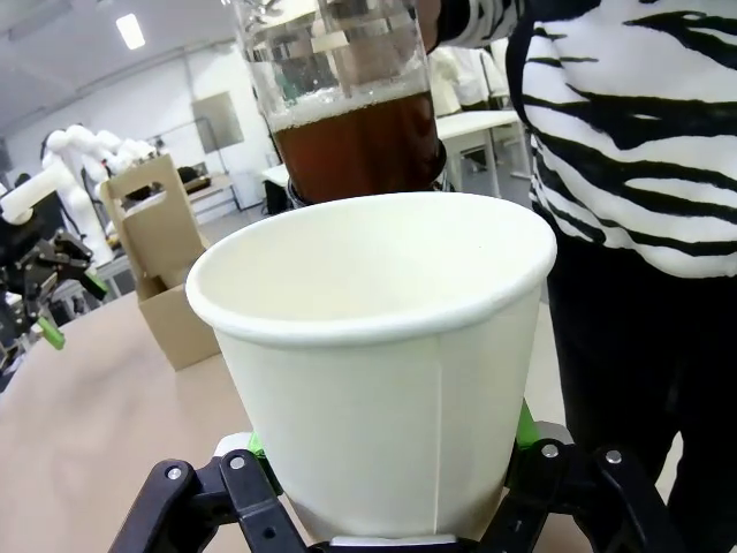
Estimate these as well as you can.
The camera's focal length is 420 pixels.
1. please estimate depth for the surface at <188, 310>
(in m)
0.418
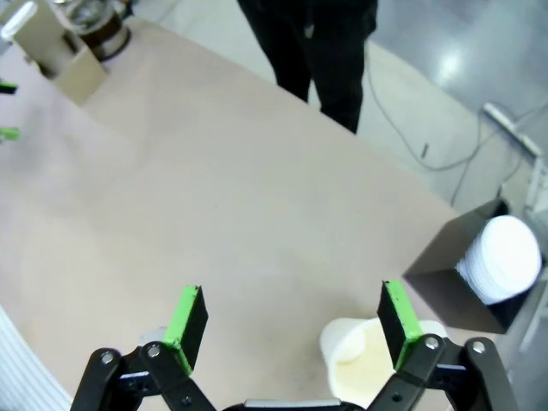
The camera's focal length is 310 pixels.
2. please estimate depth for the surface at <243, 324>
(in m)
0.392
